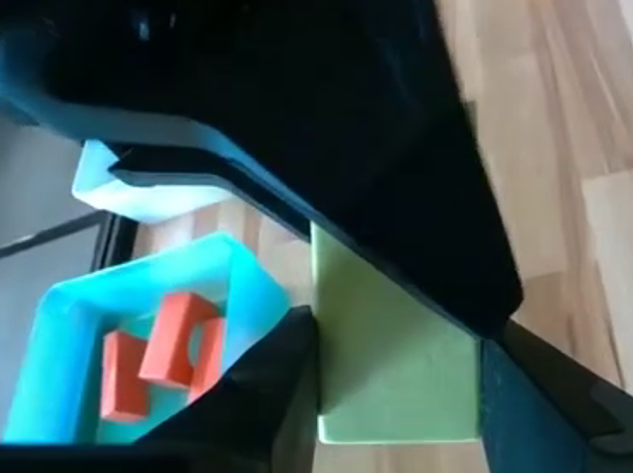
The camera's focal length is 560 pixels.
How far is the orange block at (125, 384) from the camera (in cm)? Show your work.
Physical span ≈ 6.3 cm
Edge pixels: (125, 333), (125, 422)
Span in the image = 422 - 333 = 89 px
Distance = focal length * physical span / span in the image = 560 * 6.3 / 89 = 39.6 cm
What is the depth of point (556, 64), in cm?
34.2
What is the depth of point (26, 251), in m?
2.45
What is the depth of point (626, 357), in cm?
25.3
